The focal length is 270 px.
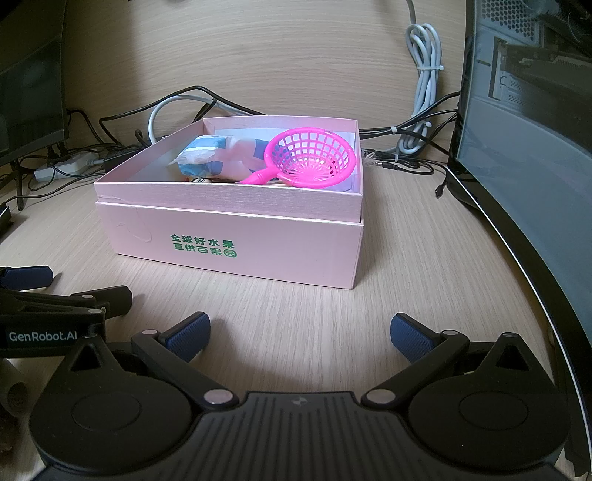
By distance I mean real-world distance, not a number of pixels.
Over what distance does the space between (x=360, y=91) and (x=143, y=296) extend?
314 millimetres

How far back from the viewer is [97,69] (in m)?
0.268

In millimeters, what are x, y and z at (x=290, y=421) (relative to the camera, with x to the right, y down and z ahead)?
(-2, 33, 51)

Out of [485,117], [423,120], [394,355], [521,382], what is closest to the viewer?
[521,382]

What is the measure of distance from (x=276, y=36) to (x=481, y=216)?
30.8cm

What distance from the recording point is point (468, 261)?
185 mm

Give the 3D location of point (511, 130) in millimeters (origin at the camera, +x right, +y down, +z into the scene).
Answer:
(170, -104, 155)

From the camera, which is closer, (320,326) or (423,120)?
(320,326)

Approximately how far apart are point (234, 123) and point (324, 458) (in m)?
0.302

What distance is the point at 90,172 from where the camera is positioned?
0.307m

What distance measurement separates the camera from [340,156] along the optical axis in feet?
0.730

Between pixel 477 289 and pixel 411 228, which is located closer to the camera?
pixel 477 289

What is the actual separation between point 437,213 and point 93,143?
1.695ft

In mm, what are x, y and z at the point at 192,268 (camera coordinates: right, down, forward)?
(-71, 5, 177)

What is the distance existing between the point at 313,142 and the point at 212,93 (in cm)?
16.2

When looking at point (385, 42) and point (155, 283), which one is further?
point (385, 42)

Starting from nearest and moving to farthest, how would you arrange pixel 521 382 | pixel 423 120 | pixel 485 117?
pixel 521 382, pixel 485 117, pixel 423 120

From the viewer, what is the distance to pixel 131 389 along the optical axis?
0.054m

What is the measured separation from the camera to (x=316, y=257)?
0.497ft

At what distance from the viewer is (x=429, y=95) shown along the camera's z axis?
252 mm

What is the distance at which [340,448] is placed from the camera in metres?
0.043

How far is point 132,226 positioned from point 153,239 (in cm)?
1.9

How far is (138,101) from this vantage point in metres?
0.308
